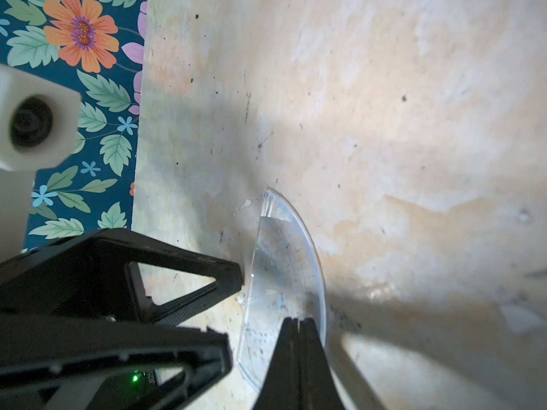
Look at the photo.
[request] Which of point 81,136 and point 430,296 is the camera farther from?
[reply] point 81,136
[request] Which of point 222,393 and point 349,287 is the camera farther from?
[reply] point 222,393
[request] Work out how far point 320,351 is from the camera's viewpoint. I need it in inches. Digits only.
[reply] 2.9
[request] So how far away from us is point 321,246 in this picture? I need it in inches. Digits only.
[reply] 3.6
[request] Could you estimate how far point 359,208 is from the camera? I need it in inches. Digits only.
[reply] 3.1
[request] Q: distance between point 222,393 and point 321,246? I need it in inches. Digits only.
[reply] 5.3
